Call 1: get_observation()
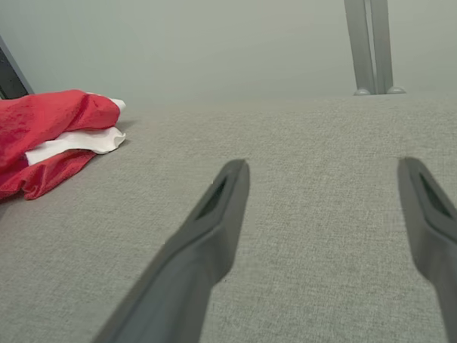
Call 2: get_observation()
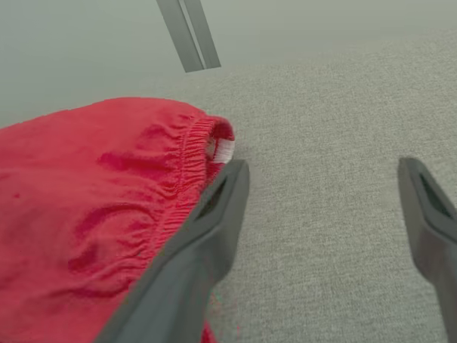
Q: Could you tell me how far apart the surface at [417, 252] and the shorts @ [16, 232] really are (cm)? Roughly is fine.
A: ~21 cm
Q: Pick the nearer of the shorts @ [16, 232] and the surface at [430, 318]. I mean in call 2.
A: the surface at [430, 318]
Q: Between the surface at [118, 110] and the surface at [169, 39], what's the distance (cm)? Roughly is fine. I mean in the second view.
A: ~50 cm
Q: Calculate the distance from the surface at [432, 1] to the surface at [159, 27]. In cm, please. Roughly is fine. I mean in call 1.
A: ~59 cm
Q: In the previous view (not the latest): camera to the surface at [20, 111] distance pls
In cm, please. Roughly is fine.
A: ~49 cm
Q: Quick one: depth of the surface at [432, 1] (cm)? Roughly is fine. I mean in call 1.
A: ~57 cm
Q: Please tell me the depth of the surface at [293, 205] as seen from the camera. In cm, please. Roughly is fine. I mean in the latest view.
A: ~24 cm
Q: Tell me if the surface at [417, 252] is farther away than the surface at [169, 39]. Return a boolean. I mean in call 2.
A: false
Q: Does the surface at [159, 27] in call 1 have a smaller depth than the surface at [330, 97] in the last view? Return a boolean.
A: false
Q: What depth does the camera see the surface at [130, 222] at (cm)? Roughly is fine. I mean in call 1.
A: ~36 cm
